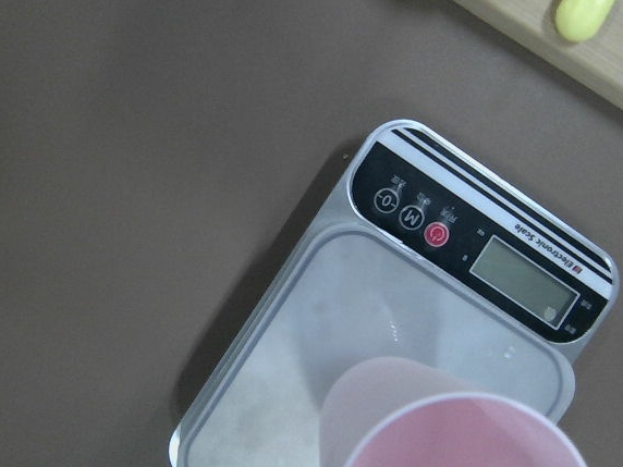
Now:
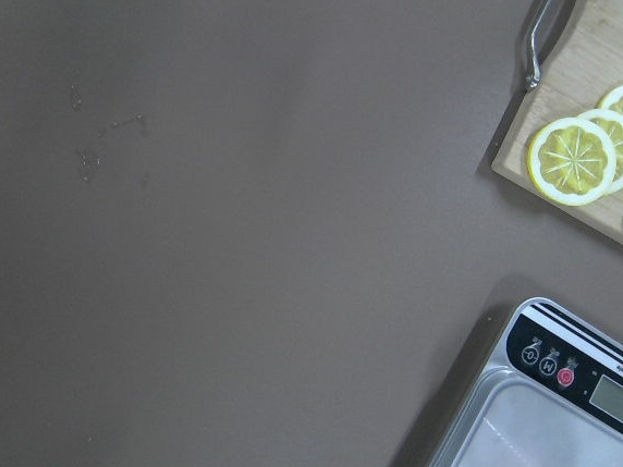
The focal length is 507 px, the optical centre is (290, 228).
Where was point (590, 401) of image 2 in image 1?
[471, 270]
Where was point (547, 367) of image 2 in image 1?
[410, 219]
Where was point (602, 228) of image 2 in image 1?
[516, 30]
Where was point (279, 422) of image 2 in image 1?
[49, 277]
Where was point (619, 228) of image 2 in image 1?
[539, 28]
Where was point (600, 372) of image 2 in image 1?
[490, 232]
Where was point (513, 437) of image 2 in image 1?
[343, 305]
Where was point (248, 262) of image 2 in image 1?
[4, 59]
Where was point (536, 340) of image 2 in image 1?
[397, 180]
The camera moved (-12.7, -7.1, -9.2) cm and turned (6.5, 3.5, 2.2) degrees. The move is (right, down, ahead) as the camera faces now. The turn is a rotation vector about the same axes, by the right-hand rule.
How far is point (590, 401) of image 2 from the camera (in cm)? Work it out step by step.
Same point in image 1: (471, 270)
Lens distortion: small
With the camera's turn undone = (471, 270) rotated by (-6.5, -3.5, -2.2) degrees = (442, 321)
Parallax in x = 442 - 590 = -148 px
Pixels from centre = 442 - 290 = 152 px
Depth = (focal length * move right - pixels from centre * move ahead) / parallax = (507 * (-12.7) - 152 * (-9.2)) / (-148) = (-6438.9 - (-1398.4)) / (-148) = -5040.5 / (-148) = 34.1 cm
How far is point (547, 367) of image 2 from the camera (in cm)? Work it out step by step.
Same point in image 1: (410, 219)
Lens distortion: small
With the camera's turn undone = (410, 219) rotated by (-6.5, -3.5, -2.2) degrees = (379, 272)
Parallax in x = 379 - 547 = -168 px
Pixels from centre = 379 - 290 = 89 px
Depth = (focal length * move right - pixels from centre * move ahead) / parallax = (507 * (-12.7) - 89 * (-9.2)) / (-168) = (-6438.9 - (-818.8)) / (-168) = -5620.1 / (-168) = 33.5 cm
